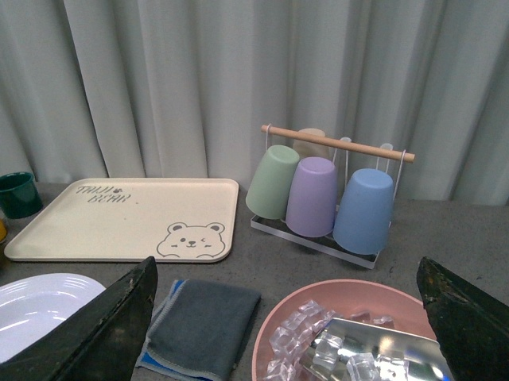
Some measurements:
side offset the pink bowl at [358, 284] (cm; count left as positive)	-10
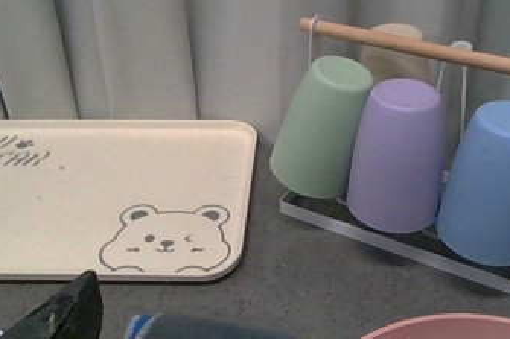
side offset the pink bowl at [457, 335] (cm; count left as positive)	-9
